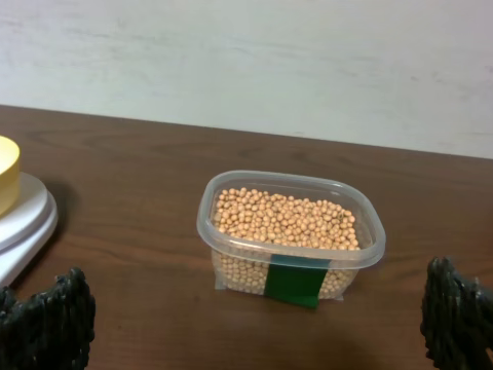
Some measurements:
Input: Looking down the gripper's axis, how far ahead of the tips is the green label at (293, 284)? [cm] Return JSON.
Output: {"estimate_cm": 14.5}
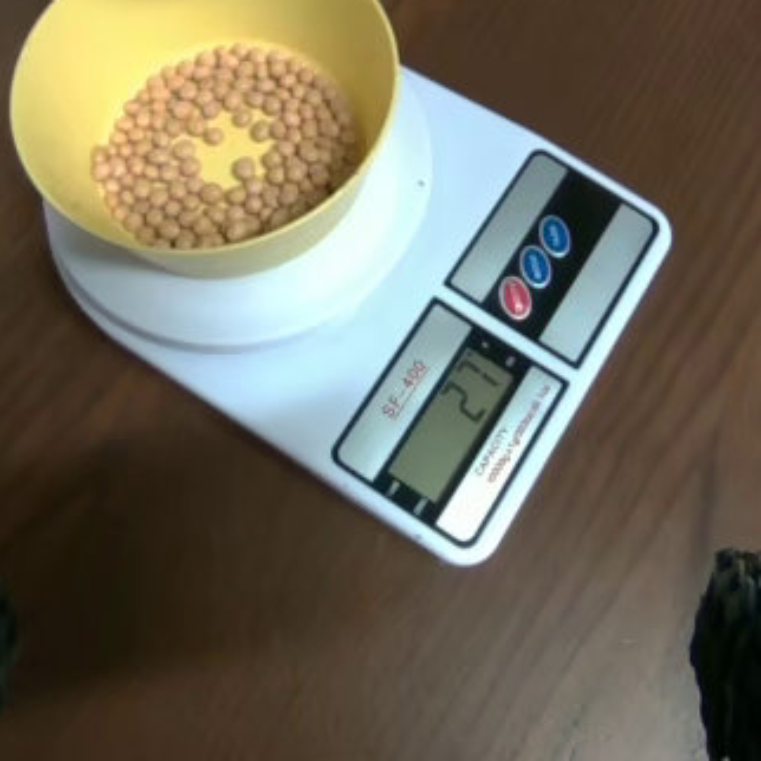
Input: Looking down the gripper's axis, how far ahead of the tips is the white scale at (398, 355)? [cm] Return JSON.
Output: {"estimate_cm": 16.3}
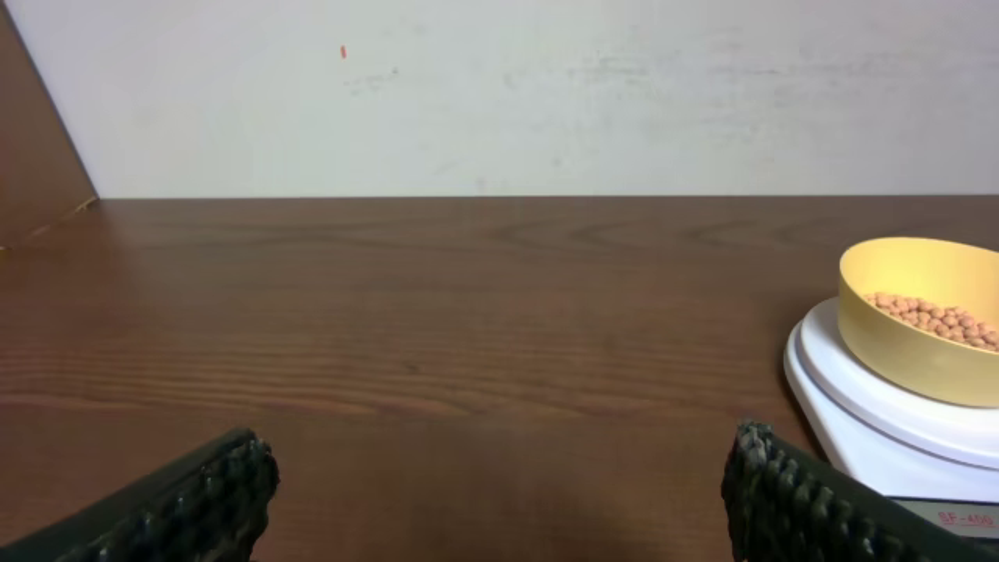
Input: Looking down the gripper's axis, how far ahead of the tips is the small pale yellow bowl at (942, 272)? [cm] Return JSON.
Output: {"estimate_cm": 21.7}
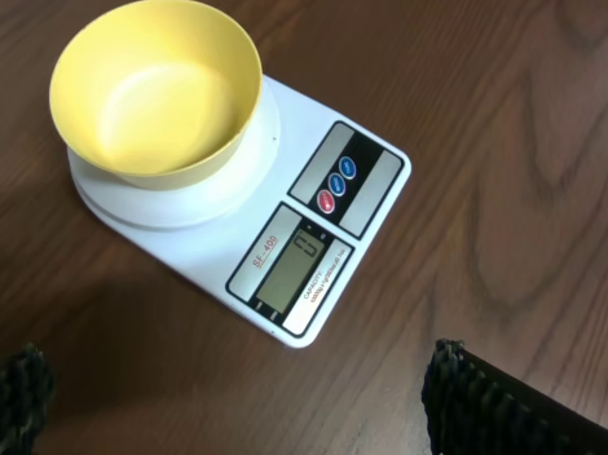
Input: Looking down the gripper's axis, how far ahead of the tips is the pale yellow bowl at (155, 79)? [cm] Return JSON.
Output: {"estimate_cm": 22.3}
